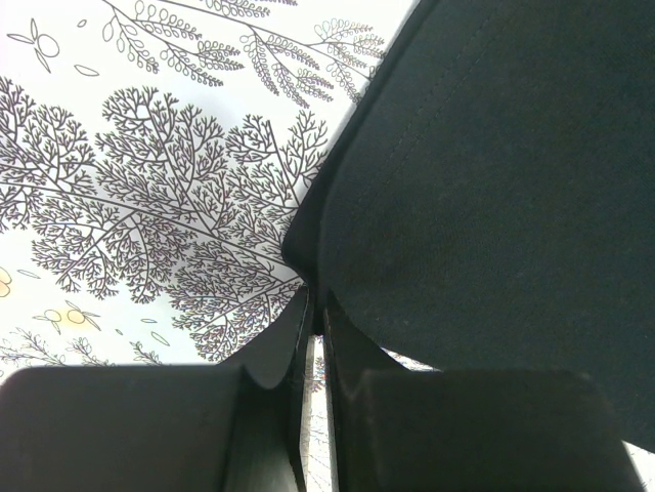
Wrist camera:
camera to the point at (567,343) distance pls
A) 7.4 centimeters
B) 3.4 centimeters
C) 1.6 centimeters
D) 16.0 centimeters
=> D
Less than 10 centimeters between the lens and the point at (649,215)?
A) Yes
B) No
=> B
Quick check: how far is the black cloth seen at (491,185) from the point at (599,42)?
A) 4.6 centimeters
B) 18.8 centimeters
C) 9.3 centimeters
D) 38.0 centimeters
=> A
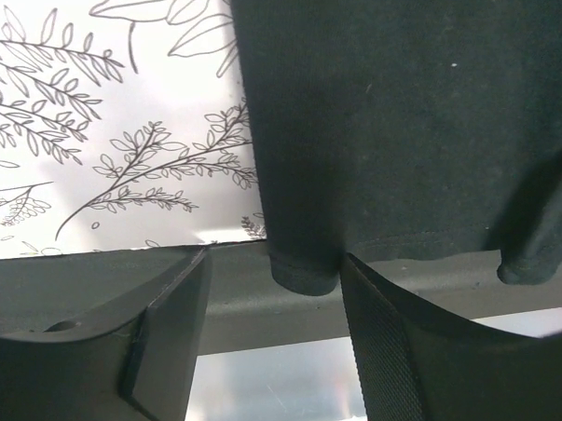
camera to the shirt seen at (404,128) distance pls
A) 11.3 centimeters
B) 53.0 centimeters
C) 115.1 centimeters
D) 24.4 centimeters
=> A
Less than 19 centimeters between the lens and the point at (210,64)?
A) No
B) Yes
=> B
Quick check: how far is the shirt seen at (404,128) from the point at (297,106)?
A) 3.6 centimeters
B) 7.2 centimeters
=> A
